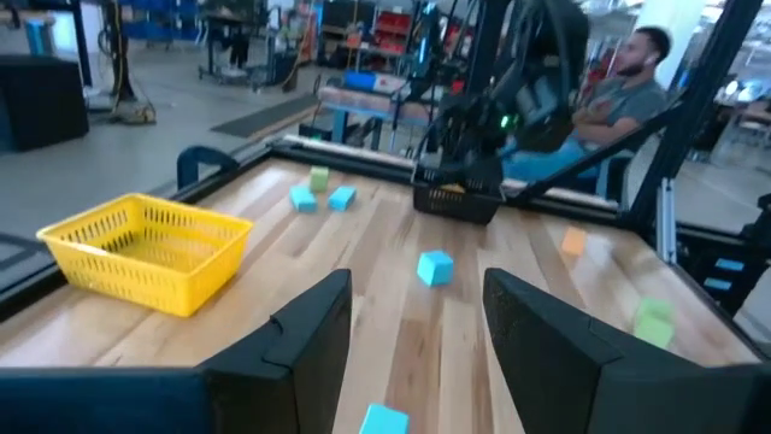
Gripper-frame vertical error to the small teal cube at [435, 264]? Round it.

down 6 in

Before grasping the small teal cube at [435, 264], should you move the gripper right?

yep

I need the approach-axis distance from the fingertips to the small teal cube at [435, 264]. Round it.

around 13 in

